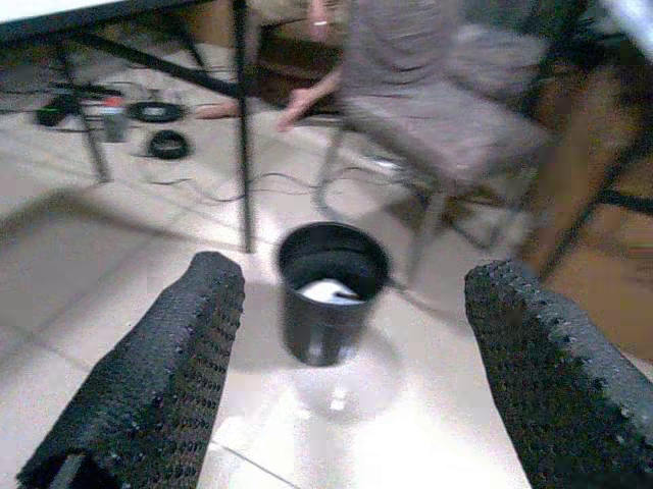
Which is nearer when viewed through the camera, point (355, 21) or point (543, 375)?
point (543, 375)

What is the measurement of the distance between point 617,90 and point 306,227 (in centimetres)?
79.3

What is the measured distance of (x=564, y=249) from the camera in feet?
2.634

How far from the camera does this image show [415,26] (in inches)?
41.49

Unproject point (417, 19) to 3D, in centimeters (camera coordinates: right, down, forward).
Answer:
(23.0, -56.2, 104.9)

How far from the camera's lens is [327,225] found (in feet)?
3.002

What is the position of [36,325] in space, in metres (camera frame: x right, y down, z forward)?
(-0.653, 0.193, 0.919)

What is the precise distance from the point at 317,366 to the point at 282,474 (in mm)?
231

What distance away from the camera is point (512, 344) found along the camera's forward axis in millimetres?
81

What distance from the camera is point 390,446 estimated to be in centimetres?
82.0

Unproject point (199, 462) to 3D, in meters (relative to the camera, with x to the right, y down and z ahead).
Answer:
(-0.023, 0.040, 0.074)

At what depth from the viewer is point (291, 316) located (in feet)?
2.760

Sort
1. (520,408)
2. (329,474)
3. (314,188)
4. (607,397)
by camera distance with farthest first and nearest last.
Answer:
(314,188) > (329,474) > (520,408) > (607,397)

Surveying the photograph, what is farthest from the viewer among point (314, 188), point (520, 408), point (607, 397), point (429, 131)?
point (314, 188)

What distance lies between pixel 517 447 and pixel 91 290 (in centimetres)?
110.7

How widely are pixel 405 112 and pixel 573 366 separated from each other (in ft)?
3.280

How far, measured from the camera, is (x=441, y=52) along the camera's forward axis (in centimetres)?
113.8

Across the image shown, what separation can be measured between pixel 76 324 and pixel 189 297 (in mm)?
1030

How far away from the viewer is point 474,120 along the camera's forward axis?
3.281 feet

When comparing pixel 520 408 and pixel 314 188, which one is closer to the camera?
pixel 520 408

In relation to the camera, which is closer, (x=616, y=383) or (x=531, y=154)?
(x=616, y=383)

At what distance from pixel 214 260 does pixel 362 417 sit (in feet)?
2.793

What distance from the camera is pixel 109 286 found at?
1.013 m
